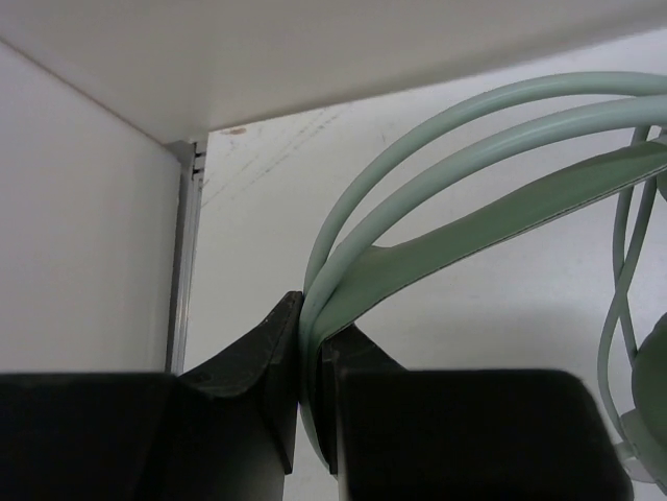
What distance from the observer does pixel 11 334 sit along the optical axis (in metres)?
0.458

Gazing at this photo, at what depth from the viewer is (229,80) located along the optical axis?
531 mm

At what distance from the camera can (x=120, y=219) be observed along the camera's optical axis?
0.607 metres

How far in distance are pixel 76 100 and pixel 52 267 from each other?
0.234 m

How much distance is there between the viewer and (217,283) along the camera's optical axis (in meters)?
0.580

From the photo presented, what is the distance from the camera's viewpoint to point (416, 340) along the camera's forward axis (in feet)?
1.496

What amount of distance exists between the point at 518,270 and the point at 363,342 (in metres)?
0.385

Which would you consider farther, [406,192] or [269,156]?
[269,156]

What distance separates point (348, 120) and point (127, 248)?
38.2 cm

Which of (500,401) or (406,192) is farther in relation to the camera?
(406,192)

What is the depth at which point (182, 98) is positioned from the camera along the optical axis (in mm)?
570

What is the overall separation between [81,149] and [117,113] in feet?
0.284

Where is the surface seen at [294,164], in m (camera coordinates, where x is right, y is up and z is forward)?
(-0.058, 0.128, 0.570)

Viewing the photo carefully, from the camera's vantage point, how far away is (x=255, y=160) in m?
0.598

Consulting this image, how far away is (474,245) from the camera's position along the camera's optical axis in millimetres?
98

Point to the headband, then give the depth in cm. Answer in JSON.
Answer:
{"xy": [490, 221], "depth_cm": 9.7}

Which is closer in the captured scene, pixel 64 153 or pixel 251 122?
pixel 64 153

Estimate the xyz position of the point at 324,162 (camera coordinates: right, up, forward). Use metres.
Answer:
(-0.016, 0.127, 0.552)
